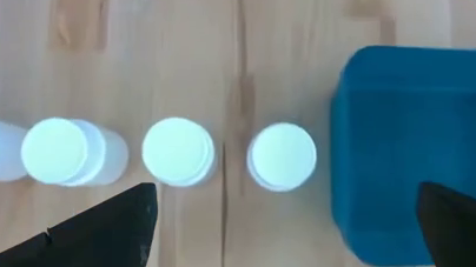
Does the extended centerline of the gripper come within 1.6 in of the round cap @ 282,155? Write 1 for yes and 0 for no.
1

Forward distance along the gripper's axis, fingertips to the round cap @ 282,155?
About 10.1 cm

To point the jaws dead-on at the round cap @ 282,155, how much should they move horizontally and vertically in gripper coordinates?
0.1 cm right and 2.9 cm down

